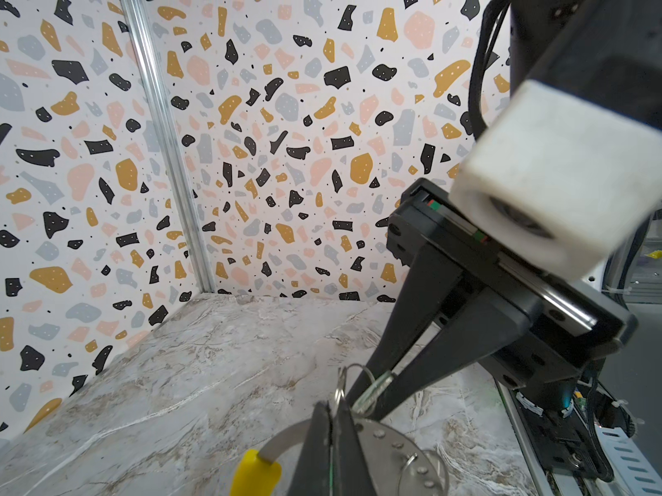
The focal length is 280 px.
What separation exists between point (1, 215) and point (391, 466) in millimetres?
638

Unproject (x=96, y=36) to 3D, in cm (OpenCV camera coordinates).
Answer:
(-47.8, -40.2, 57.9)

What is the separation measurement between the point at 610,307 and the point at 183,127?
0.849m

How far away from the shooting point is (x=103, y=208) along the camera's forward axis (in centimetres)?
57.6

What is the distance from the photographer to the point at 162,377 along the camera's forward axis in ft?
1.638

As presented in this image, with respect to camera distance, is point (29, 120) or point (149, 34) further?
point (149, 34)

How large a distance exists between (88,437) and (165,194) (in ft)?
1.710

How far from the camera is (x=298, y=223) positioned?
29.20 inches

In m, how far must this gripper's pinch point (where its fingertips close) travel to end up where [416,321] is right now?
0.052

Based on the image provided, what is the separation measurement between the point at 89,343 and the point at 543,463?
0.769 metres

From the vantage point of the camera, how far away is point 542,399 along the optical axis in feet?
1.225

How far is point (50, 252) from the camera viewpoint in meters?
0.482

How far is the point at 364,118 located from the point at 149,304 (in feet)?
2.156

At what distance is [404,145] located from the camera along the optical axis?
2.075ft

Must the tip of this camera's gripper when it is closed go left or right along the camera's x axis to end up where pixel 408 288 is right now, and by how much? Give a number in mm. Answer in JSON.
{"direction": "right", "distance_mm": 36}

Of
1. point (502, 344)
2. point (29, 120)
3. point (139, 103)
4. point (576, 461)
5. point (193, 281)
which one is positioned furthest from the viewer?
point (193, 281)

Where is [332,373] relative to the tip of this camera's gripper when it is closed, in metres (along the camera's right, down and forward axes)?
(0.005, 0.154, 0.390)

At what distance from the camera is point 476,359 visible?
10.5 cm

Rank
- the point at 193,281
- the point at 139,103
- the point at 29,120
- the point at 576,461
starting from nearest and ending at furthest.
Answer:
1. the point at 576,461
2. the point at 29,120
3. the point at 139,103
4. the point at 193,281

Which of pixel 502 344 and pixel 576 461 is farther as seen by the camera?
pixel 576 461

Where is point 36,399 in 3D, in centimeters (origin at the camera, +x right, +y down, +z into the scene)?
(-50.2, 24.1, 45.2)

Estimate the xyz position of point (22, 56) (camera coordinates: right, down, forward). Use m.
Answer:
(-0.506, -0.296, 0.463)

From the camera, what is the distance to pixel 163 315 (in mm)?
712

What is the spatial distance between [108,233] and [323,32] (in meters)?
0.600

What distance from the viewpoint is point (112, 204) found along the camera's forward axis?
0.593 meters

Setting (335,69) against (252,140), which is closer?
(335,69)

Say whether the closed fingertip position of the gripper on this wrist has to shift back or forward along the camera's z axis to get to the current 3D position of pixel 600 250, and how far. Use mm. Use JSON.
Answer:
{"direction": "back", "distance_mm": 42}
